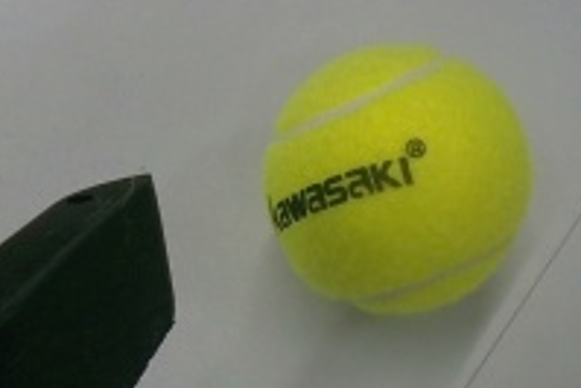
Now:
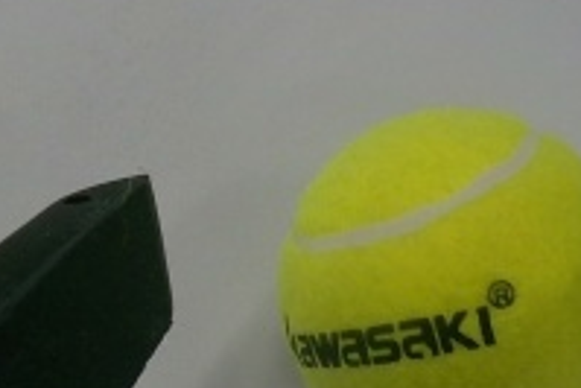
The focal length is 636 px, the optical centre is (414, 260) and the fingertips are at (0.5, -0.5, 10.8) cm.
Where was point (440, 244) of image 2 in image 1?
[372, 116]
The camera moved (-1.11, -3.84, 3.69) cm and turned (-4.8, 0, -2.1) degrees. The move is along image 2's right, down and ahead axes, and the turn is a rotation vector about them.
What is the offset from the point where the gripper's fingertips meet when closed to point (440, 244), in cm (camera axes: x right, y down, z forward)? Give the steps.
In image 1: (372, 116)
Lens distortion: small
With the camera's turn undone = (372, 116) rotated by (4.8, 0, 2.1) degrees = (377, 57)
Shift in y = 57 - 244 = -187 px
Pixels from centre = 57 - 260 = -203 px
Depth = (focal length × move down - pixels from centre × move ahead) / shift = (636 × (-3.84) - (-203) × 3.69) / (-187) = (-2442.24 - (-749.07)) / (-187) = -1693.17 / (-187) = 9.1 cm
Right of the camera = (x - centre x) × depth / focal length = (440 - 414) × 9.1 / 636 = 0.4 cm
Down from the camera = (y - centre y) × depth / focal length = (244 - 260) × 9.1 / 636 = -0.2 cm
Offset = (right, down, depth) - fingertips = (0.4, -0.2, 9.1) - (0.5, -0.5, 10.8) = (-0.1, 0.3, -1.7) cm
Between the fingers? yes
